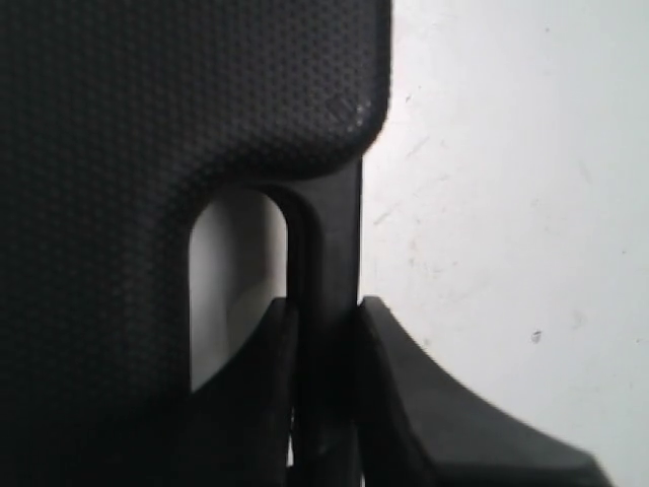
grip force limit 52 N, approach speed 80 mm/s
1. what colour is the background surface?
white, slightly greyish
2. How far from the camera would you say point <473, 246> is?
169 millimetres
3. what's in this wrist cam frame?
A close-up of a black, dimple-textured object with a handle-like bar, with dark gripper fingers around the bar and a scuffed white surface behind.
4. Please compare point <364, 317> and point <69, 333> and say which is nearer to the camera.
point <69, 333>
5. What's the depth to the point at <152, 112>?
70 millimetres
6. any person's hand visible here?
no, none visible
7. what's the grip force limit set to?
52 N
